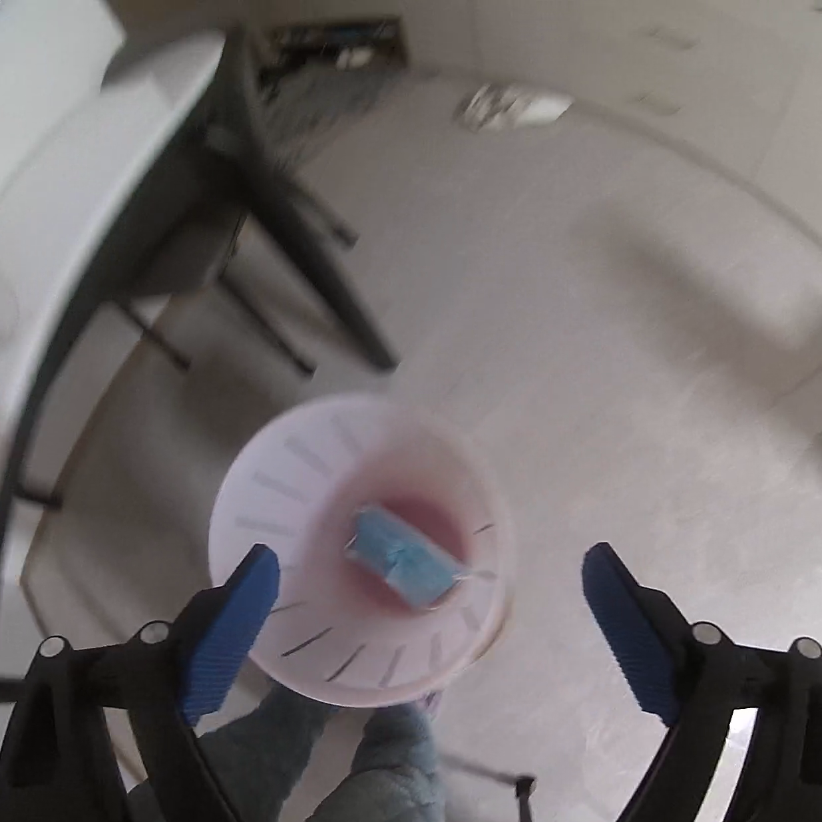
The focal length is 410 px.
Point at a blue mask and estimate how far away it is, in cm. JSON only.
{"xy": [403, 555], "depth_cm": 45.6}
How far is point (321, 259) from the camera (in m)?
0.550
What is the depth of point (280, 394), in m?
0.956
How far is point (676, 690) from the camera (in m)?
0.060
